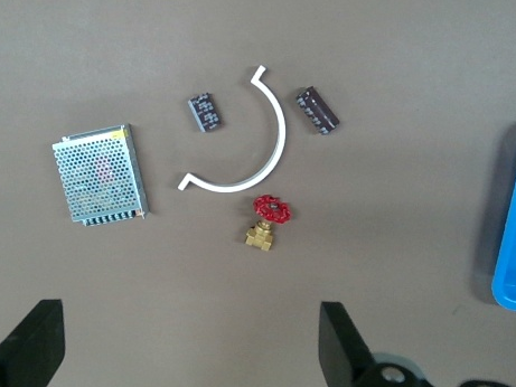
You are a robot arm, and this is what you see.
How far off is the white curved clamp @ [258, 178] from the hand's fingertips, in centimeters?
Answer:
~42.7 cm
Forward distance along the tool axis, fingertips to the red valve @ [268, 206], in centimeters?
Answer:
~41.5 cm
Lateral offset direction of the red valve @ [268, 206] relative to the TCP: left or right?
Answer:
right
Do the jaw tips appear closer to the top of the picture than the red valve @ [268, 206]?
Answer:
no
